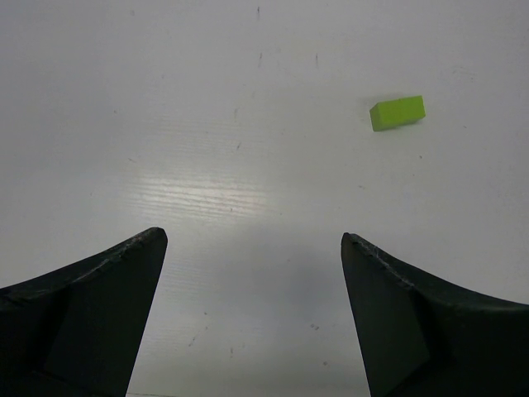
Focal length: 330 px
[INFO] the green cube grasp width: 27 mm.
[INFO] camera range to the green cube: 344 mm.
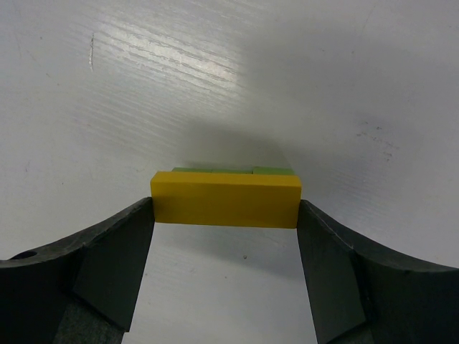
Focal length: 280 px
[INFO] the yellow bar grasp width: 27 mm.
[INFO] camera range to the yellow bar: 141 mm.
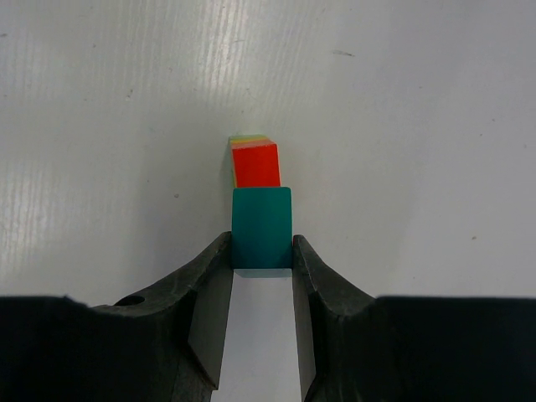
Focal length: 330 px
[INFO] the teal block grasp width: 25 mm.
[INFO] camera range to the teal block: 140 mm.
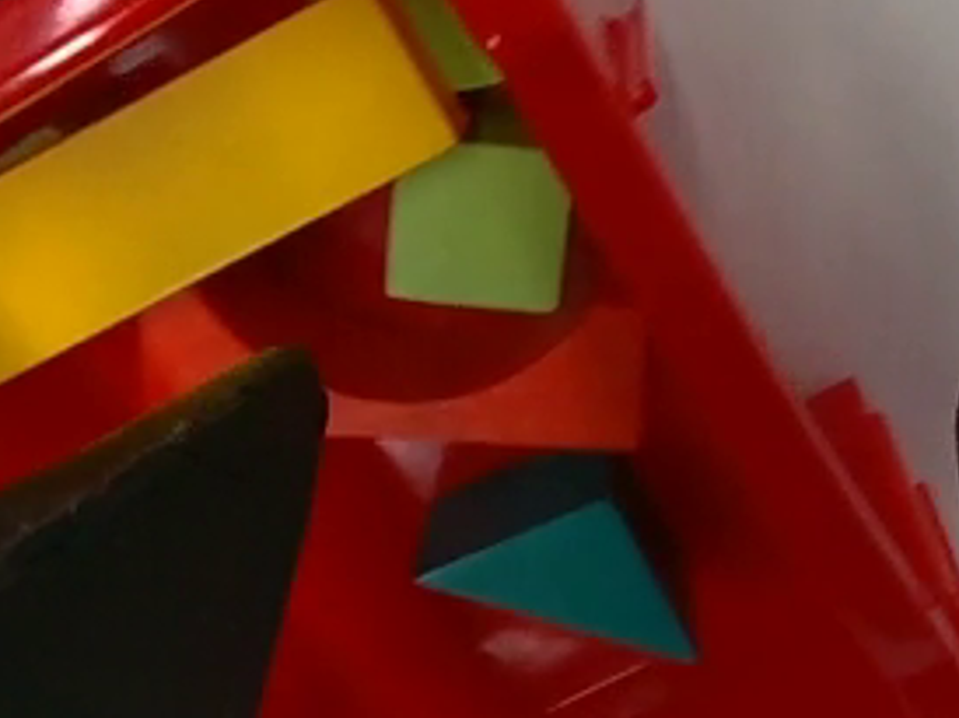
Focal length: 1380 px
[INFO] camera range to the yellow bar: 179 mm.
